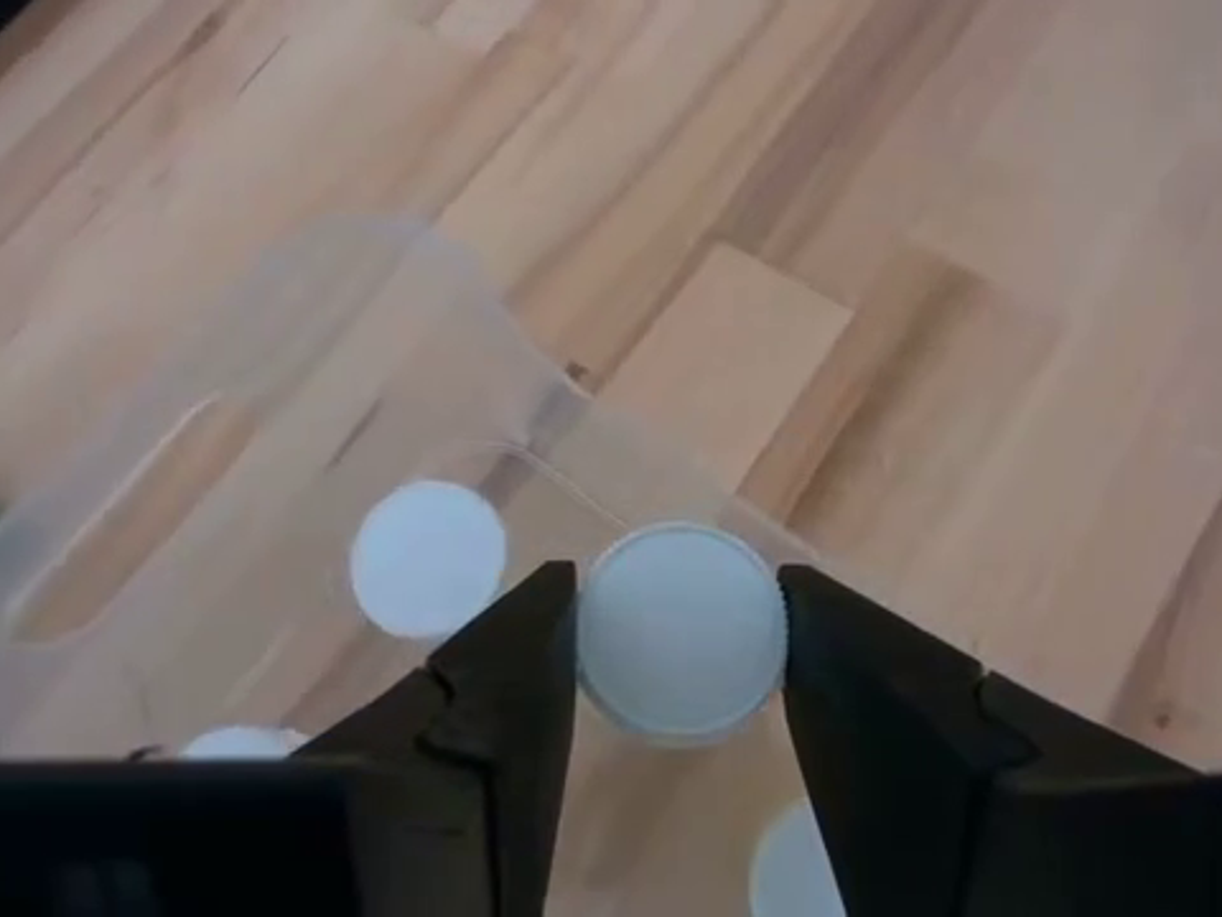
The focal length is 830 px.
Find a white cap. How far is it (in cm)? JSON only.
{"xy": [683, 610], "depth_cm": 9.9}
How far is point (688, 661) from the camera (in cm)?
9.8
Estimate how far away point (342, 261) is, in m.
0.227
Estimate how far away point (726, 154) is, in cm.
22.7
